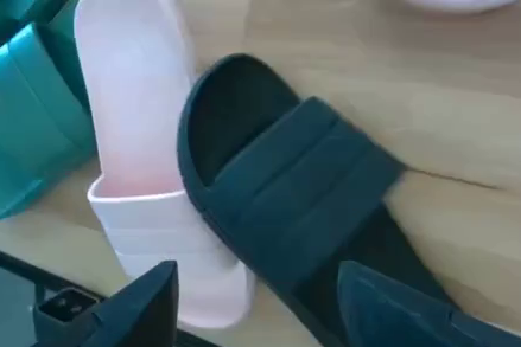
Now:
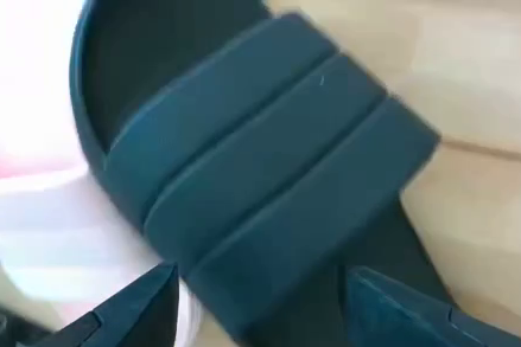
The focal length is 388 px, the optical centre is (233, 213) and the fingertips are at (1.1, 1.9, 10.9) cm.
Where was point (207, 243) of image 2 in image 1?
[268, 242]
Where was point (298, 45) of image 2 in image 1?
[317, 117]
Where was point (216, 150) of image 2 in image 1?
[272, 186]
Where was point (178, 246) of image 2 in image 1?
[251, 245]
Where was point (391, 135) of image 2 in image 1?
[373, 168]
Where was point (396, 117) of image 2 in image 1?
[379, 158]
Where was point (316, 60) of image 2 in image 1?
[328, 126]
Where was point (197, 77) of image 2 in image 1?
[261, 141]
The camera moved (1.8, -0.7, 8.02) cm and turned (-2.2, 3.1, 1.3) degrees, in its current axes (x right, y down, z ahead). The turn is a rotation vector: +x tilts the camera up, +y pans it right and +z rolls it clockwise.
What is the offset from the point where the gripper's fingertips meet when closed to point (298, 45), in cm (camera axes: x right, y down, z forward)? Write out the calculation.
Same point in image 1: (317, 117)
Lens distortion: small
Without the rotation = (317, 117) rotated by (2.2, -3.1, -1.3) degrees = (294, 100)
Shift in y = 100 - 45 = 55 px
Pixels from centre = 100 - 213 = -113 px
Depth = (focal length * move down - pixels from centre * move ahead) / shift = (388 * (-0.7) - (-113) * 8.02) / 55 = (-271.6 - (-906.26)) / 55 = 634.66 / 55 = 11.5 cm
Right of the camera = (x - centre x) * depth / focal length = (298 - 233) * 11.5 / 388 = 1.9 cm
Down from the camera = (y - centre y) * depth / focal length = (45 - 213) * 11.5 / 388 = -5.0 cm
Offset = (right, down, depth) - fingertips = (1.9, -5.0, 11.5) - (1.1, 1.9, 10.9) = (0.8, -6.9, 0.6) cm
Would closing now pinch that exact spot? no
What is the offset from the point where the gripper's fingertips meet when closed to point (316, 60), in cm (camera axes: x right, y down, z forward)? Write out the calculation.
Same point in image 1: (328, 126)
Lens distortion: small
Without the rotation = (328, 126) rotated by (2.2, -3.1, -1.3) degrees = (305, 109)
Shift in y = 109 - 60 = 49 px
Pixels from centre = 109 - 213 = -104 px
Depth = (focal length * move down - pixels from centre * move ahead) / shift = (388 * (-0.7) - (-104) * 8.02) / 49 = (-271.6 - (-834.08)) / 49 = 562.48 / 49 = 11.5 cm
Right of the camera = (x - centre x) * depth / focal length = (316 - 233) * 11.5 / 388 = 2.5 cm
Down from the camera = (y - centre y) * depth / focal length = (60 - 213) * 11.5 / 388 = -4.5 cm
Offset = (right, down, depth) - fingertips = (2.5, -4.5, 11.5) - (1.1, 1.9, 10.9) = (1.4, -6.4, 0.6) cm
Would closing now pinch that exact spot? no
